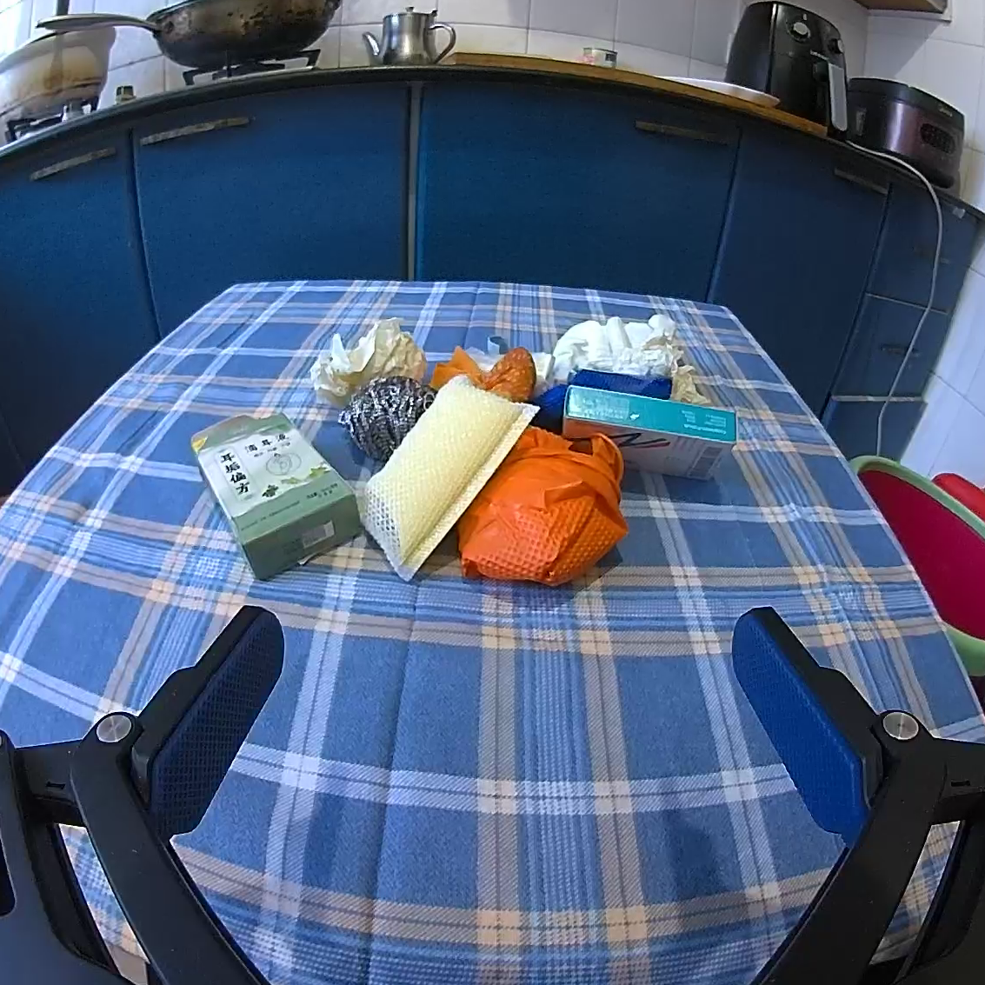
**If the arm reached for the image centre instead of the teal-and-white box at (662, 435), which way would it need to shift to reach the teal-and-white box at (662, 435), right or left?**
right

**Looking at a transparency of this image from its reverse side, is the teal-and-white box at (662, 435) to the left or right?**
left

